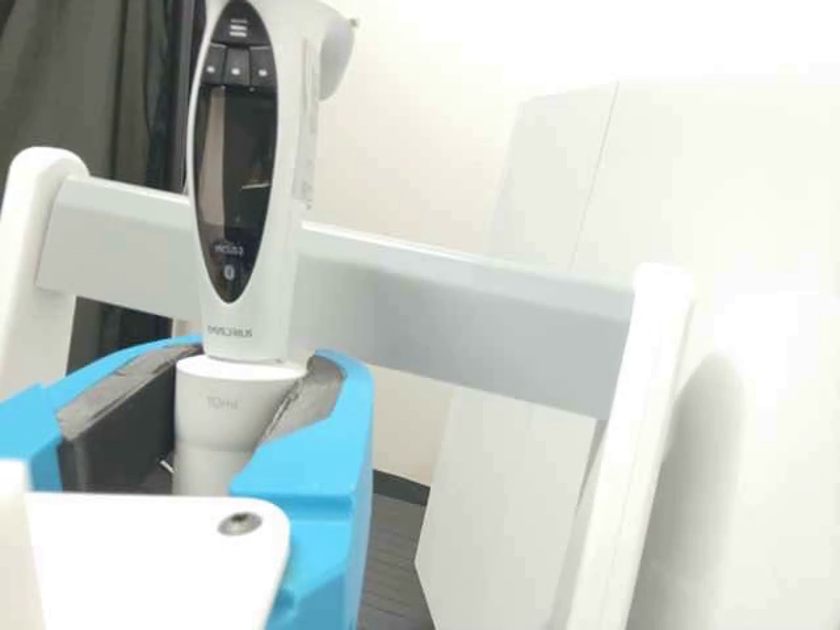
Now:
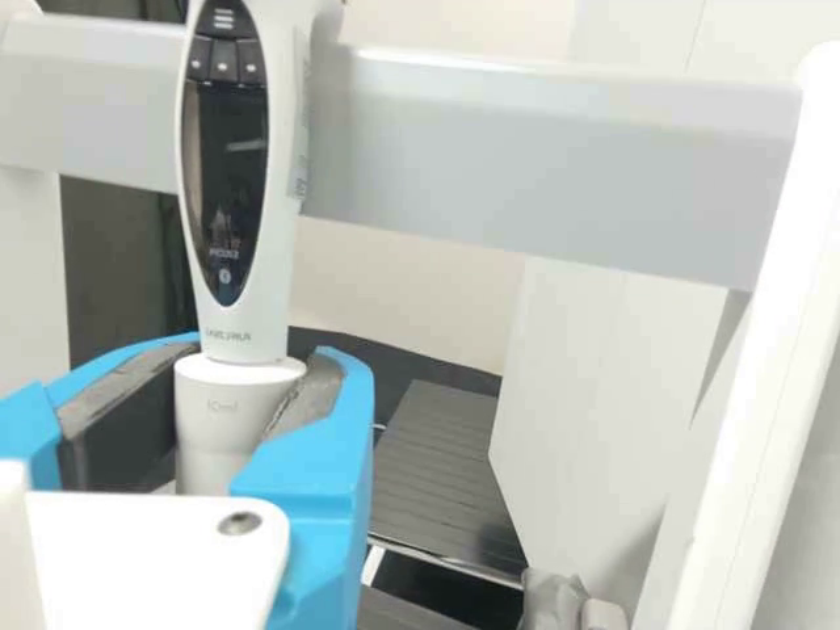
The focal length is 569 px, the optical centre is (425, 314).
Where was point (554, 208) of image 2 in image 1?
[476, 353]
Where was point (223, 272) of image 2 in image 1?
moved
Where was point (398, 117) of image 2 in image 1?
[369, 281]
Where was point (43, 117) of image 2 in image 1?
[82, 254]
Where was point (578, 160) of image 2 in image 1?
[493, 322]
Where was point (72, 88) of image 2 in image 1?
[112, 236]
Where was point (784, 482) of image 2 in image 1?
[633, 562]
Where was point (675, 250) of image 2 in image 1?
[557, 388]
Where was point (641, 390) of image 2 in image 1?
[547, 497]
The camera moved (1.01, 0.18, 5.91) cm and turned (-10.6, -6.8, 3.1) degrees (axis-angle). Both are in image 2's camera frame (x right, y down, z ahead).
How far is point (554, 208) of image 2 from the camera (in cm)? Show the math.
Same point in image 1: (476, 353)
Lens distortion: small
With the camera's turn undone = (476, 353) rotated by (10.6, 6.8, -3.1) degrees = (545, 242)
Disparity in y = 242 - 208 = 34 px
Pixels from centre = 242 - 314 = -72 px
Depth = (focal length * move down - pixels from centre * move ahead) / disparity = (569 * 0.18 - (-72) * 5.91) / 34 = (102.42 - (-425.52)) / 34 = 527.94 / 34 = 15.5 cm
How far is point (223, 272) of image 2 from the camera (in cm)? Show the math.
Same point in image 1: it moved, so can't triangulate
Estimated depth ~ 11.4 cm
